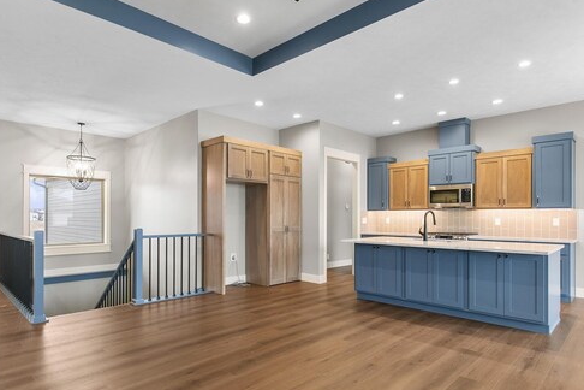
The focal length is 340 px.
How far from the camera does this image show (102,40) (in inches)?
133

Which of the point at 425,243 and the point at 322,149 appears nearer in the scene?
the point at 425,243

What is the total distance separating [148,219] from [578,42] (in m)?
6.84

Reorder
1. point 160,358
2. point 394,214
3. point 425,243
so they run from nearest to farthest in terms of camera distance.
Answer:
point 160,358 → point 425,243 → point 394,214

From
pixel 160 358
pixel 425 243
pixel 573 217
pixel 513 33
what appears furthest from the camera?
pixel 573 217

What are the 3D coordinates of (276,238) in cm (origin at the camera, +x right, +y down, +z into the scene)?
(-29, 79, 606)

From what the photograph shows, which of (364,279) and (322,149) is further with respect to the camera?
(322,149)

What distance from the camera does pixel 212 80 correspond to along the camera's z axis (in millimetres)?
4488

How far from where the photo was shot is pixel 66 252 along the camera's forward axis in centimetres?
655

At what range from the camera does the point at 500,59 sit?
14.1 ft

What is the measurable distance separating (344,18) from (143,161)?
5.11 m

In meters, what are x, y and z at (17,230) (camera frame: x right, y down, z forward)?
(-5.18, 0.66, 5.93)

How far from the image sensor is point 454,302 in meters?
4.28

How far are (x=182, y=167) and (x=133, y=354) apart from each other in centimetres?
366

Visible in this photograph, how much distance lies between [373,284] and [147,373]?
336 cm

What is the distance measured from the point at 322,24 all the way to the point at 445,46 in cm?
132

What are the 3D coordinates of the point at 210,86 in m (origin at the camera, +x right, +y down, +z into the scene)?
(-1.13, -1.48, 4.70)

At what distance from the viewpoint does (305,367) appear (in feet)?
9.02

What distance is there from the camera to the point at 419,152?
7554 mm

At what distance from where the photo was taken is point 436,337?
142 inches

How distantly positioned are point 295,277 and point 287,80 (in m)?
3.55

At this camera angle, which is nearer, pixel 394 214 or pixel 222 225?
pixel 222 225

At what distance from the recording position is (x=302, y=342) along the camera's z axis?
332 centimetres
